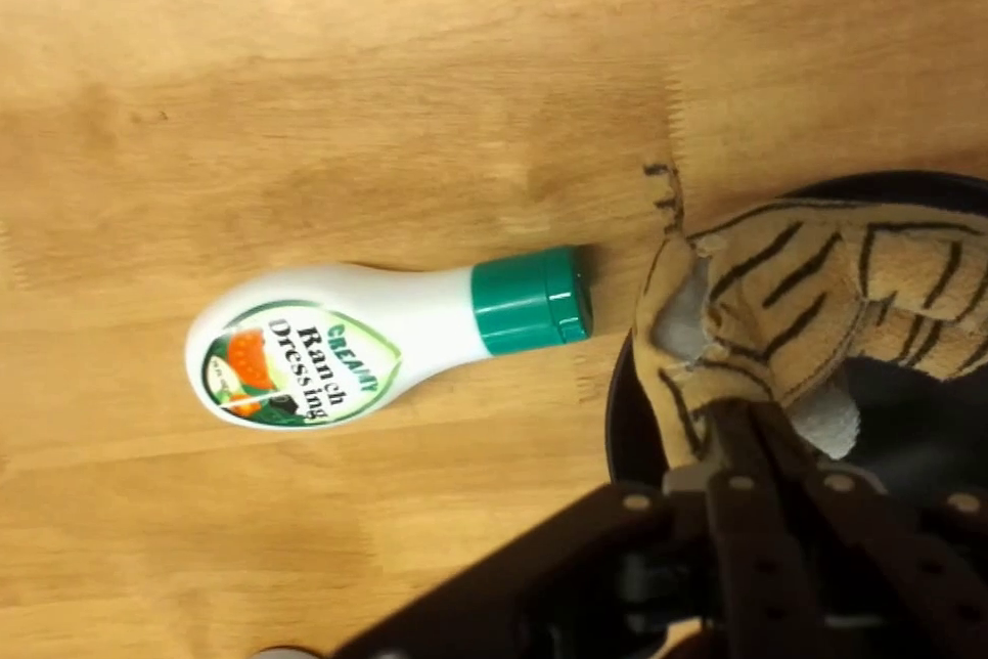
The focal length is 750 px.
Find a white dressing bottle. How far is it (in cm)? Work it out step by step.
Pixel: (319, 339)
Endpoints: (187, 371), (587, 291)
Span in pixels = √((587 − 187)² + (371 − 291)²) = 408 px
True span ≈ 14.8 cm
Distance from the camera = focal length × true span ÷ span in pixels = 750 × 14.8 ÷ 408 = 27.2 cm
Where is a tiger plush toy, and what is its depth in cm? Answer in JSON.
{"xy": [819, 282], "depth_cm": 18.2}
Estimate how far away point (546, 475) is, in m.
0.333
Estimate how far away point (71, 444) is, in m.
0.341
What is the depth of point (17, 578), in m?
0.378
